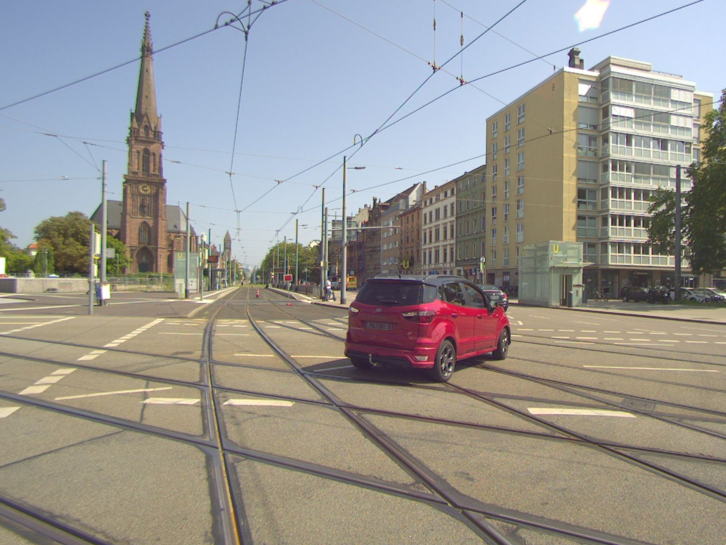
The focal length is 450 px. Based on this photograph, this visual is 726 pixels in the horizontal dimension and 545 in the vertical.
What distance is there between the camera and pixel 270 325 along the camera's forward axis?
14.6 m

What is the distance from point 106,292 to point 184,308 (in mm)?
8141

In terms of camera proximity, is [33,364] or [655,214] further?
[655,214]

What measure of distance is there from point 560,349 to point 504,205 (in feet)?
158

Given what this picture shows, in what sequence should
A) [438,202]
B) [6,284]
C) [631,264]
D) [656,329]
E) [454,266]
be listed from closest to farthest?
[656,329]
[6,284]
[631,264]
[454,266]
[438,202]

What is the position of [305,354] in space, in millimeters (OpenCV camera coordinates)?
(-1147, 1582, 9069)

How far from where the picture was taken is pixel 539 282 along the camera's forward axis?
30177 millimetres

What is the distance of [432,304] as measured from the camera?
662 centimetres

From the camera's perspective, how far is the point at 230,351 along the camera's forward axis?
946 cm

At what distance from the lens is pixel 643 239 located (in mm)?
38636

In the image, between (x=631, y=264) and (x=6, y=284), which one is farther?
(x=631, y=264)

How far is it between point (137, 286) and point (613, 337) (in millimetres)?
55854

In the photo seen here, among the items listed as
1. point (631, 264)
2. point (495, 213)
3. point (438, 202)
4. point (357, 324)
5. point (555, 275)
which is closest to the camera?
point (357, 324)

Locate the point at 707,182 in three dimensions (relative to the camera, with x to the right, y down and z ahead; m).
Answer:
(28.24, -7.07, 35.44)

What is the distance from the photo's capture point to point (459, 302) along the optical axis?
849 cm

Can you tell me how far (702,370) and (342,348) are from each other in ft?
20.7

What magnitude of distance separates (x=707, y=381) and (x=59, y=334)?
14.6 m

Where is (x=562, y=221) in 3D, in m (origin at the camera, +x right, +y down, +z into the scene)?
(20.40, -4.97, 44.88)

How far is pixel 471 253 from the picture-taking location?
2509 inches

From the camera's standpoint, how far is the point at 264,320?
1634 cm

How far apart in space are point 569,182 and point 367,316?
45184mm

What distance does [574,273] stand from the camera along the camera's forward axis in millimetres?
30180

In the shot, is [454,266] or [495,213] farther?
[454,266]
